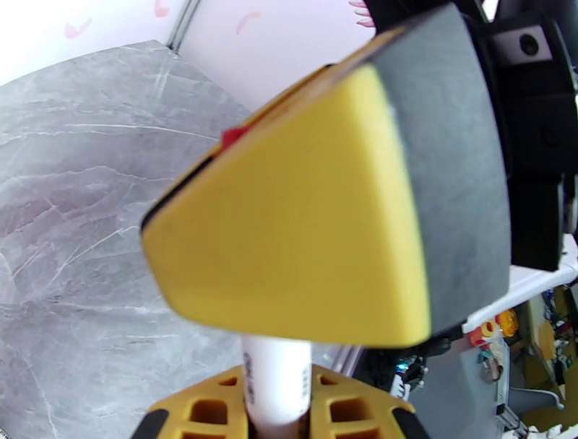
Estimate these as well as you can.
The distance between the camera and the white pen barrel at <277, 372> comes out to 2 inches.
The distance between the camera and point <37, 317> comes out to 8 inches.
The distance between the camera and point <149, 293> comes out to 12 inches.
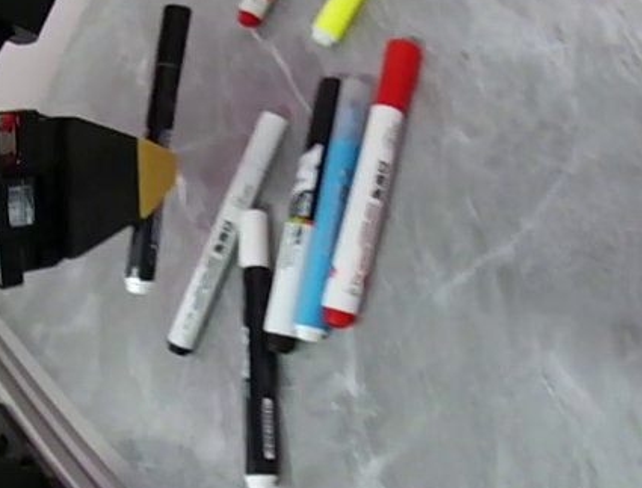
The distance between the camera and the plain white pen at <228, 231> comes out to 14 inches.
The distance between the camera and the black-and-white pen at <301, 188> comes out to 13 inches.
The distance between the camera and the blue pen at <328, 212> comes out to 12 inches.
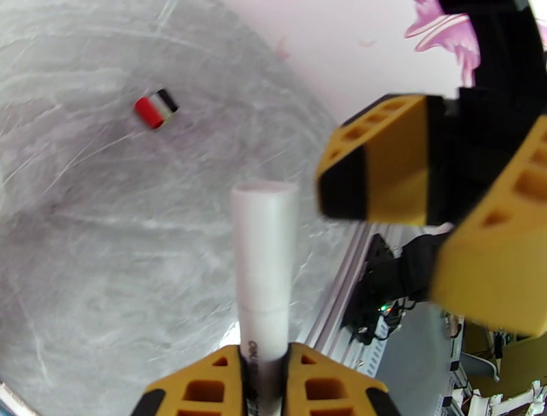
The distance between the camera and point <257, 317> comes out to 3 inches.
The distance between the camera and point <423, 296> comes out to 13 inches.
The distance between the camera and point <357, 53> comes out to 20 inches.
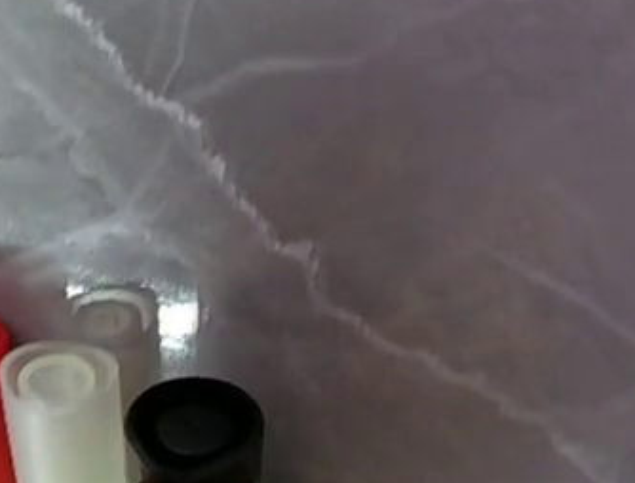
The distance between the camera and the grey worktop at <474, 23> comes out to 3 inches.
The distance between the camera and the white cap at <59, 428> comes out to 4 inches.
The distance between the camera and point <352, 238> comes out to 3 inches.
